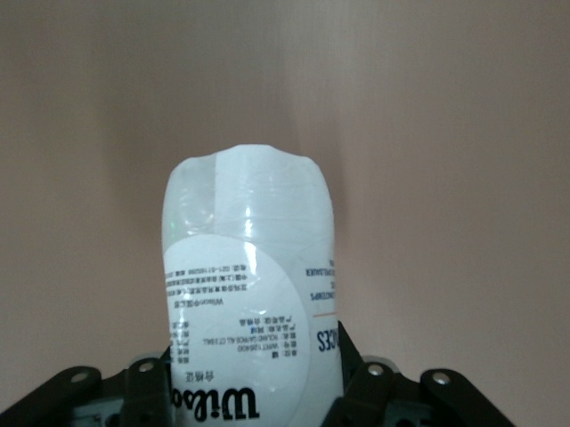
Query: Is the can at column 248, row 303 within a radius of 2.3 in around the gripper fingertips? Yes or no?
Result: No
